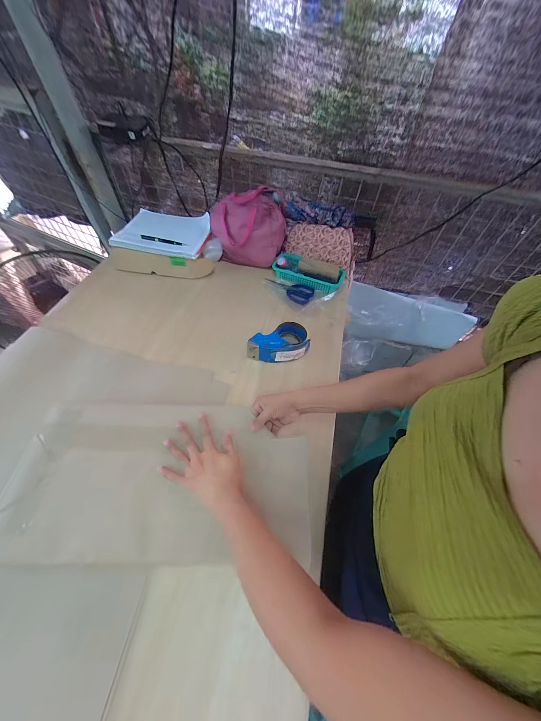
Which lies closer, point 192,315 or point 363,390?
point 363,390

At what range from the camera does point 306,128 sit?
3.425 feet

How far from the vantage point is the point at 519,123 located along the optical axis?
97.4 cm

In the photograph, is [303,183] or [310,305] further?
[303,183]

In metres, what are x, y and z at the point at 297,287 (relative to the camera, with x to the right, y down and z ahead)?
(0.093, -0.253, 0.895)

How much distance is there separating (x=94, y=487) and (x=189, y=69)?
1358 millimetres

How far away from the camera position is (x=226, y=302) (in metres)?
0.855

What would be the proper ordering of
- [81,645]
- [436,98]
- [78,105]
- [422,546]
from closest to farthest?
[422,546], [81,645], [78,105], [436,98]

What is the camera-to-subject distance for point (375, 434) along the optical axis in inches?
45.81

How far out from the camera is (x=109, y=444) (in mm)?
494

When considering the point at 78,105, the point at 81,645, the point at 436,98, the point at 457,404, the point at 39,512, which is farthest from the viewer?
the point at 436,98

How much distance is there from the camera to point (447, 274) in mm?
1158

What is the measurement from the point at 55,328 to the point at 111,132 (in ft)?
2.117

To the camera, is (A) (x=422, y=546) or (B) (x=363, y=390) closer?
(A) (x=422, y=546)

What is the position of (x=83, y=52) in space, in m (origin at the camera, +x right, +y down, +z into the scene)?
(-0.729, -1.202, 1.009)

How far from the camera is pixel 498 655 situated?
0.496ft

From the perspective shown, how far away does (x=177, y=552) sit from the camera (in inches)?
15.68

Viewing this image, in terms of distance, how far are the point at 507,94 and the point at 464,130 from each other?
0.511 feet

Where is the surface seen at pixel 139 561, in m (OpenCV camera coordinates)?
(-0.201, 0.308, 0.397)

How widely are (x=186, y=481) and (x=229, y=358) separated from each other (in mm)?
350

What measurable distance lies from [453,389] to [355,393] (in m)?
0.225

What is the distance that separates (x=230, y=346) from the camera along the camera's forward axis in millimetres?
748

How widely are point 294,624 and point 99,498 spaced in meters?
0.388
